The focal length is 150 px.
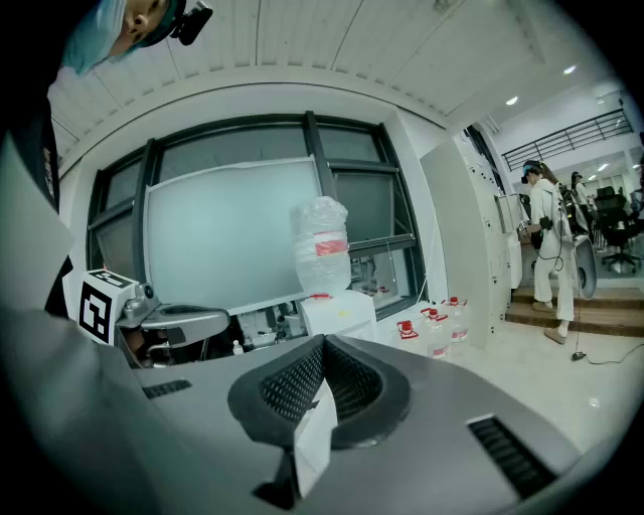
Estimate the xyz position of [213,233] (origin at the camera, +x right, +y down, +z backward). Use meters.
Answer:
(-0.954, -0.206, -1.137)

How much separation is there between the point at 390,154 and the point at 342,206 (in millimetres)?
1566

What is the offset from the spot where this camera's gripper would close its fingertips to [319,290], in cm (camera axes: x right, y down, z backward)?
(-1.6, 10.2, -60.7)

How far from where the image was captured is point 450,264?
4.033 ft

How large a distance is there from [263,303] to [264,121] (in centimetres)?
187.3

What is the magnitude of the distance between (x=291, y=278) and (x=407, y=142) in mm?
1940

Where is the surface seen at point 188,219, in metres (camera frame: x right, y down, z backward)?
(-1.213, -0.340, -1.073)

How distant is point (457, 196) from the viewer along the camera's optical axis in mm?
1033

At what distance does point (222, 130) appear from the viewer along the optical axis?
44.81 inches

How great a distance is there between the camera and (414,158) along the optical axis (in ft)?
4.430

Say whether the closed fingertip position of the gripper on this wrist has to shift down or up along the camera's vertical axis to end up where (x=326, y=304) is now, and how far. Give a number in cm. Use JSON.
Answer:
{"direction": "down", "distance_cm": 16.2}

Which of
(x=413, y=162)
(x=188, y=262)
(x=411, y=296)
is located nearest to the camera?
(x=188, y=262)

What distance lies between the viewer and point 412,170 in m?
1.428

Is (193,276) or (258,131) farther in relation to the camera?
(258,131)

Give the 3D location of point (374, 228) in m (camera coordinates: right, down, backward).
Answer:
(0.568, -0.324, -1.642)

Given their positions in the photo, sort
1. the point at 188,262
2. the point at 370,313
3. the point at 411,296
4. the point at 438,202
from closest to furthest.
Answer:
the point at 370,313 → the point at 188,262 → the point at 438,202 → the point at 411,296

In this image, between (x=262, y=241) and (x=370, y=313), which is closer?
(x=370, y=313)

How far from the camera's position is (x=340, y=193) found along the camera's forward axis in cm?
145.4

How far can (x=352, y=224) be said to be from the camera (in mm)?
1515

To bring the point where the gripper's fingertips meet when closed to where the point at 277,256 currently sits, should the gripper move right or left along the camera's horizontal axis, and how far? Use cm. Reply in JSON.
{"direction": "left", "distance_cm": 39.8}

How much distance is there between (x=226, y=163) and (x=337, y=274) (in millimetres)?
1505

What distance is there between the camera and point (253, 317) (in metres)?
1.223

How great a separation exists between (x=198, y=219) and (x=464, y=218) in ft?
7.627

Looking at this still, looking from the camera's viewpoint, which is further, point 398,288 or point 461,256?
point 398,288

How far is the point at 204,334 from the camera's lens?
143 millimetres

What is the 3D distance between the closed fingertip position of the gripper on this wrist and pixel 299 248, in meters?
0.625

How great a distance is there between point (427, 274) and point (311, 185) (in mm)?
1556
